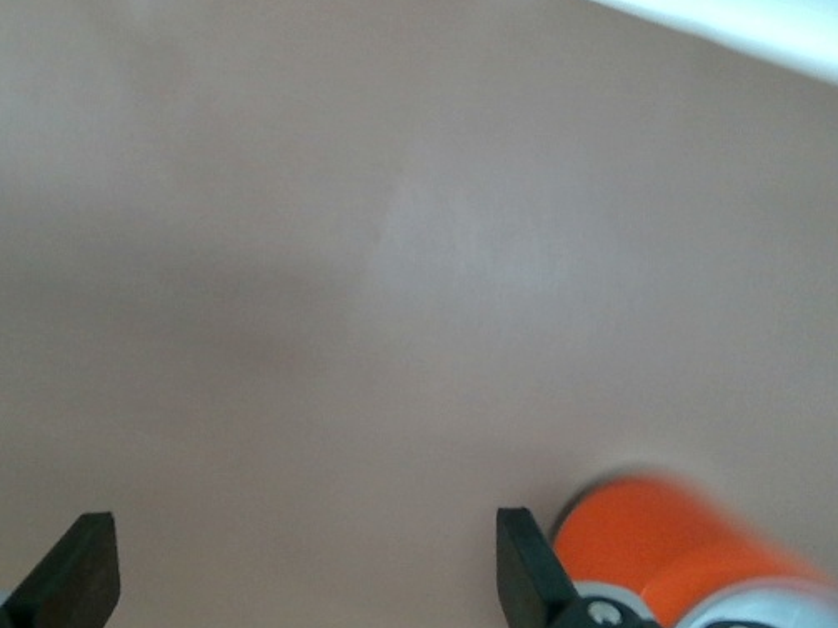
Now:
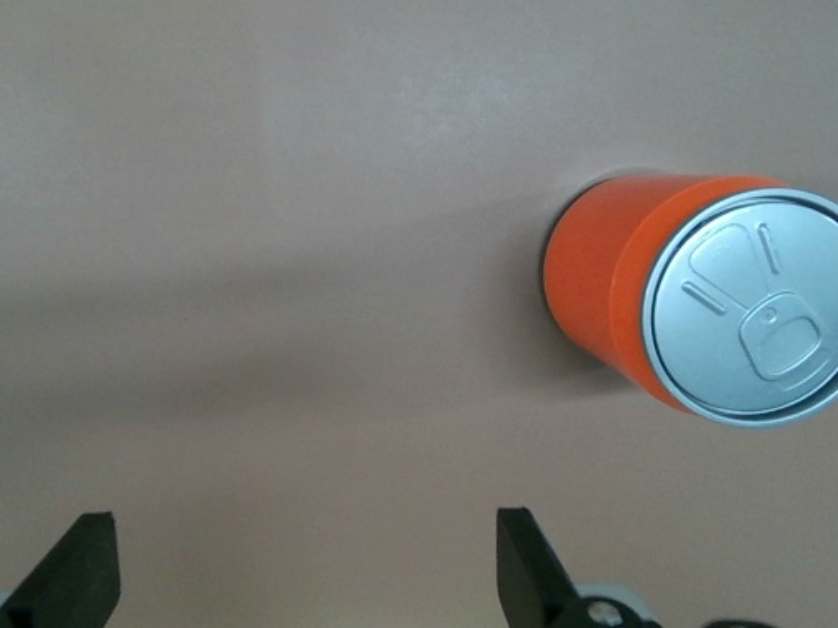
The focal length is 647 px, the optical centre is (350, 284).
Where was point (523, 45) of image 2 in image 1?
[619, 324]
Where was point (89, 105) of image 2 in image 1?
[212, 212]
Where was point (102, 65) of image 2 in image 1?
[240, 183]
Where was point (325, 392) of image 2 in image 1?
[310, 557]
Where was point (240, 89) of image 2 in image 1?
[353, 255]
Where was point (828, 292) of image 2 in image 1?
out of view
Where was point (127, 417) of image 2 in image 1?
[114, 502]
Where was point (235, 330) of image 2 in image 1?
[252, 465]
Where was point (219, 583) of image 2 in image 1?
out of view
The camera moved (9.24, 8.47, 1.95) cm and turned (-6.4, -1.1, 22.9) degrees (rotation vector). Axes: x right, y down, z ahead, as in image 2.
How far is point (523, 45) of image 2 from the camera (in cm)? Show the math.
Same point in image 1: (619, 324)
Lens distortion: small
With the camera's turn undone = (619, 324) rotated by (6.4, 1.1, -22.9) degrees = (616, 141)
Shift in y = 141 - 45 = 96 px
Pixels from centre = 141 - 284 = -143 px
Depth = (focal length * move down - pixels from centre * move ahead) / shift = (647 * 8.47 - (-143) * 1.95) / 96 = (5480.09 - (-278.85)) / 96 = 5758.94 / 96 = 60.0 cm
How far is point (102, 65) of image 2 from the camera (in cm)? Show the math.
Same point in image 1: (240, 183)
Lens distortion: small
With the camera's turn undone = (240, 183) rotated by (6.4, 1.1, -22.9) degrees = (205, 160)
Shift in x = 205 - 102 = 103 px
Pixels from centre = 205 - 350 = -145 px
Depth = (focal length * move right - pixels from centre * move ahead) / shift = (647 * 9.24 - (-145) * 1.95) / 103 = (5978.28 - (-282.75)) / 103 = 6261.03 / 103 = 60.8 cm
